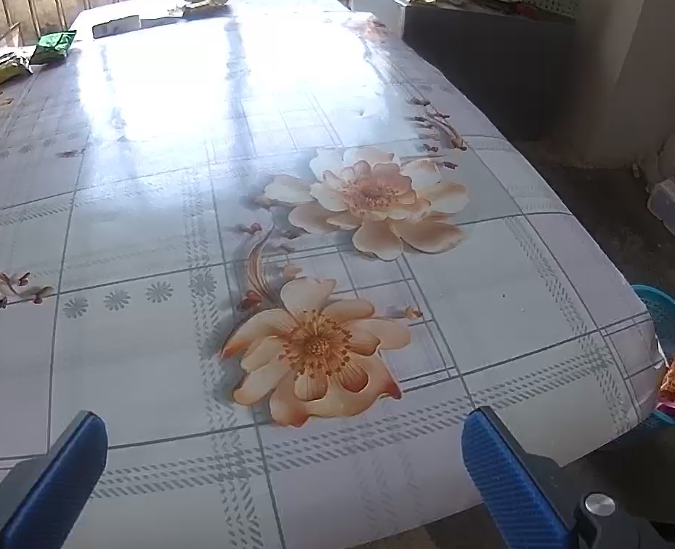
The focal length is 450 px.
**How far are the spot at pixel [289, 170] and the spot at pixel [636, 342] from each other? Measure in m.**
Around 0.254 m.

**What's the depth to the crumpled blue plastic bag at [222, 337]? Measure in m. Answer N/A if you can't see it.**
N/A

**How long would a straight line from the spot at pixel [396, 407] to the basket at [661, 324] be? Measure in m. Answer N/A if you can't see it.**
Around 0.711 m.

**Tell me how far into the scene the flowered table at [152, 237] sits, measured from the camera. Measure in m. Answer N/A if you can't see it.**
Around 0.250 m.

**How far from the camera would you say the spot at pixel [247, 290] is? Measure in m.**
Around 0.231 m.

